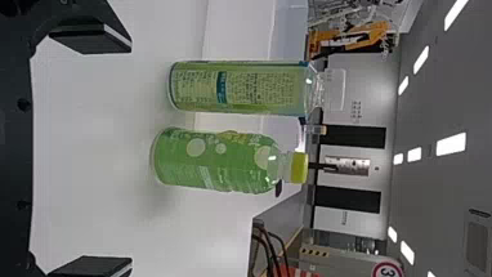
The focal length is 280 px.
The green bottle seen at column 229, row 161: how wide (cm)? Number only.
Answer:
5.5
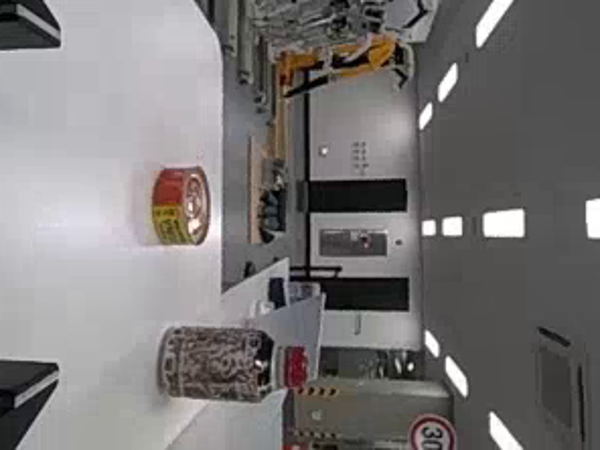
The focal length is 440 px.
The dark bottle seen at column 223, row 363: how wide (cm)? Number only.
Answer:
6.3
